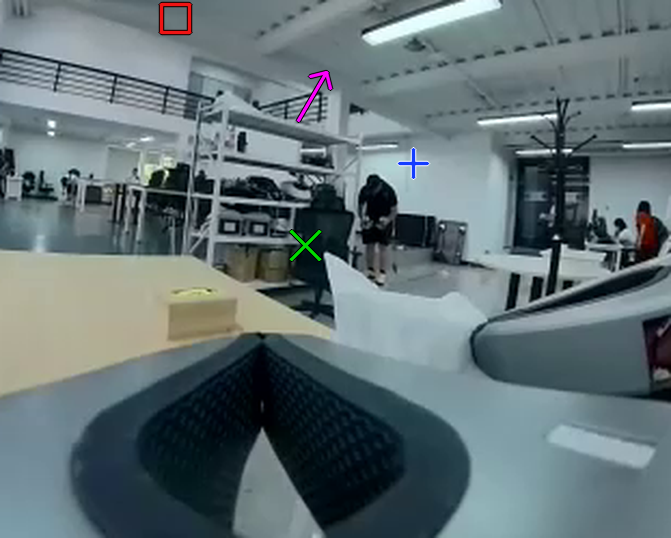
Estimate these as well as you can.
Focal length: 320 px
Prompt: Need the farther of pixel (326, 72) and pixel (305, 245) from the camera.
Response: pixel (326, 72)

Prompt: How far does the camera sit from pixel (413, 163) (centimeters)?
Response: 585

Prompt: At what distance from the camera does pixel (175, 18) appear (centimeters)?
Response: 216

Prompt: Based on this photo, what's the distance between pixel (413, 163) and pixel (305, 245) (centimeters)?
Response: 384

